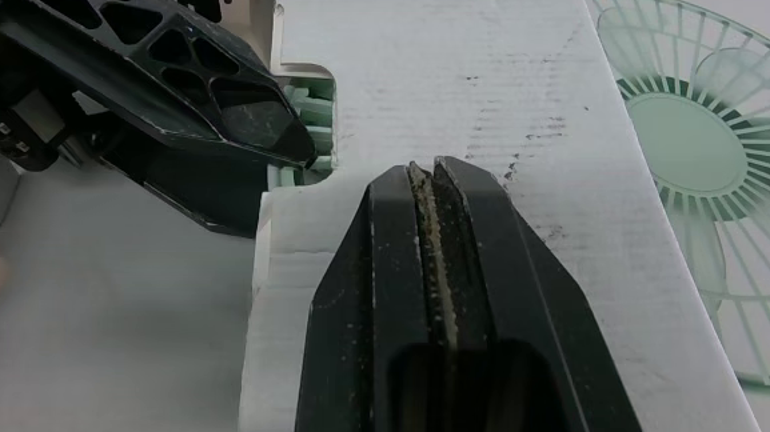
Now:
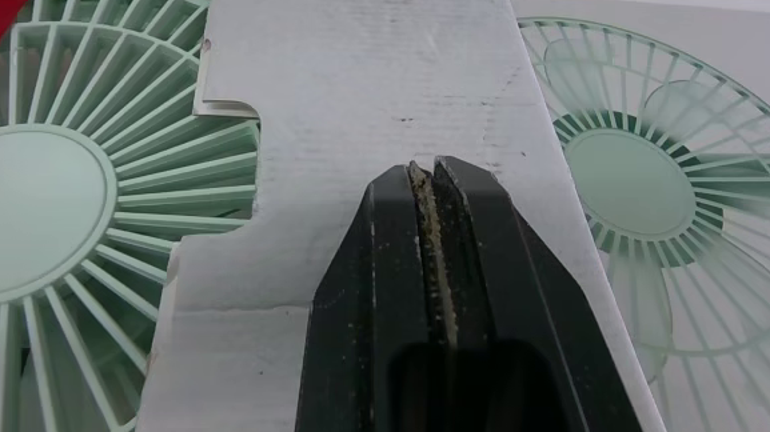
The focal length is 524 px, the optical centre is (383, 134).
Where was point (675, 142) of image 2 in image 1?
[727, 106]
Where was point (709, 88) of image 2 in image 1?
[759, 56]
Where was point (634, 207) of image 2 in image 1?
[689, 165]
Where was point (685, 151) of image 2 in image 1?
[736, 115]
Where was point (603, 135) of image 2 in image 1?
[656, 99]
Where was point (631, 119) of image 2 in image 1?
[684, 84]
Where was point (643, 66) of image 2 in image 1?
[695, 33]
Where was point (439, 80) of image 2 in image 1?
[500, 43]
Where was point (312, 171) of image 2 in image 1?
[388, 125]
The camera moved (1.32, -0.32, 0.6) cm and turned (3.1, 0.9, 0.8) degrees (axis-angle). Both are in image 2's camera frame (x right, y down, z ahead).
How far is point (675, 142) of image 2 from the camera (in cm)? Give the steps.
Same point in image 1: (727, 106)
Lens distortion: small
Without the rotation = (727, 106) rotated by (-3.1, -0.9, -0.8) degrees = (715, 130)
Shift in x = 715 - 675 = 40 px
Pixels from centre = 715 - 383 = 332 px
Depth = (focal length * move right - pixels from centre * move ahead) / shift = (524 * 1.32 - 332 * 0.6) / 40 = (691.68 - 199.2) / 40 = 492.48 / 40 = 12.3 cm
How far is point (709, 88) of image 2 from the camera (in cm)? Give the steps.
Same point in image 1: (759, 56)
Lens distortion: small
Without the rotation = (759, 56) rotated by (-3.1, -0.9, -0.8) degrees = (743, 80)
Shift in x = 743 - 709 = 34 px
Pixels from centre = 743 - 383 = 360 px
Depth = (focal length * move right - pixels from centre * move ahead) / shift = (524 * 1.32 - 360 * 0.6) / 34 = (691.68 - 216) / 34 = 475.68 / 34 = 14.0 cm
